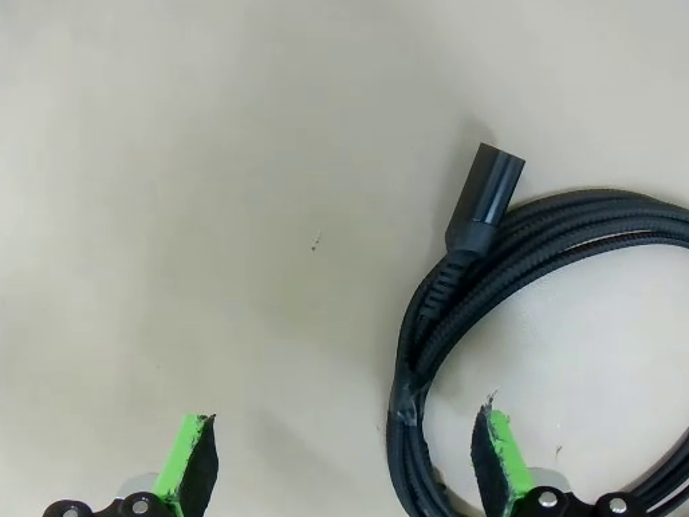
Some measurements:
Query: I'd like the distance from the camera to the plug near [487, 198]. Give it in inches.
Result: 5.1
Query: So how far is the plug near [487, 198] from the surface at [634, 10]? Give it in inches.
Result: 3.5
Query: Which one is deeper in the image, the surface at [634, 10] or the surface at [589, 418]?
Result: surface at [589, 418]
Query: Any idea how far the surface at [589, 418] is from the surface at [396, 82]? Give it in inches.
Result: 5.7
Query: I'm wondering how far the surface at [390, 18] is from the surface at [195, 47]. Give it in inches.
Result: 2.4
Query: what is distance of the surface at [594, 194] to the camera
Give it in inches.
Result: 5.6
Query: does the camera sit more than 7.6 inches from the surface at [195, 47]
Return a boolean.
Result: False
